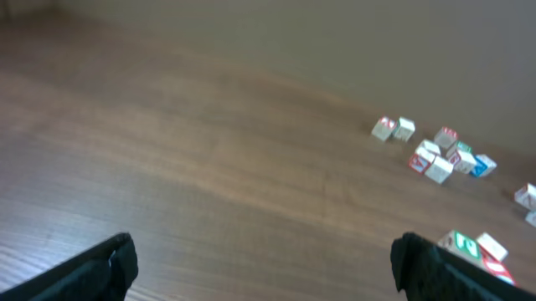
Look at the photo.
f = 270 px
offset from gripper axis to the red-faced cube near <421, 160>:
26 centimeters to the right, 14 centimeters down
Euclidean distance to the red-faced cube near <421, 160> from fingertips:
44 centimeters
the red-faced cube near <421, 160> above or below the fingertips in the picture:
above
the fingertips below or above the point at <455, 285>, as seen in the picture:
above
